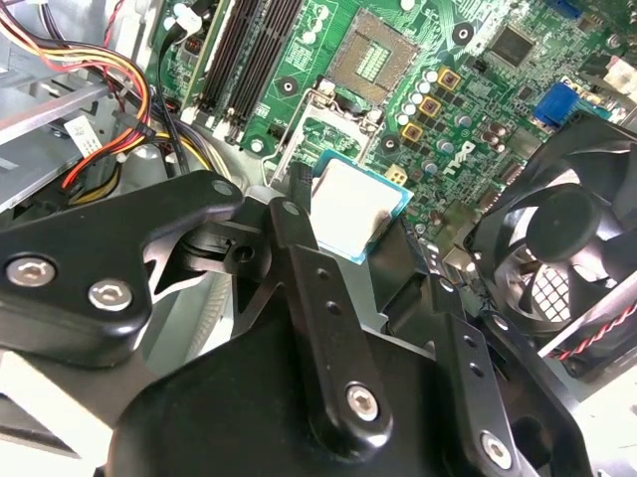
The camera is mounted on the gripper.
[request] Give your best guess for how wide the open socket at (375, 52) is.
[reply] 1.7 inches
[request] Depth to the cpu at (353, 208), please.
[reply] 5.9 inches
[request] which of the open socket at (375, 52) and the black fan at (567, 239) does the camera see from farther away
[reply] the open socket
